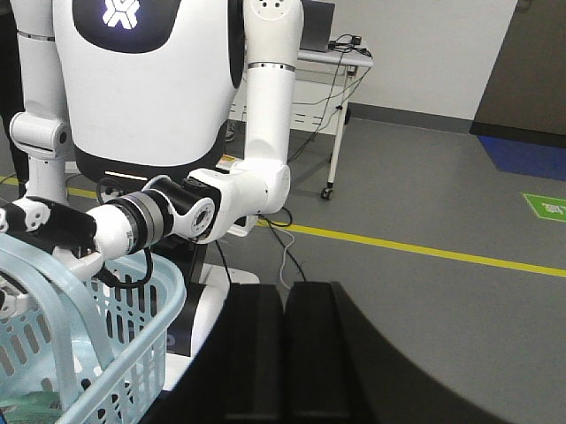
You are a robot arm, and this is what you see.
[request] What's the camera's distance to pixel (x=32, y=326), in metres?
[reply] ~0.550 m.
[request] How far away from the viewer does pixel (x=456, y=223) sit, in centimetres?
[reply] ~239.7 cm.
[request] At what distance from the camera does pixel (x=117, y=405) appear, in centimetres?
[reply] ~42.0 cm.
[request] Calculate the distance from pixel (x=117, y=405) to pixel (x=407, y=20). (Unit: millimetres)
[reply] ~3353 mm.
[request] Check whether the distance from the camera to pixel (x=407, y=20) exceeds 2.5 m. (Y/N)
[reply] Y.
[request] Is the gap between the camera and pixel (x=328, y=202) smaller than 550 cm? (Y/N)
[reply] Y.
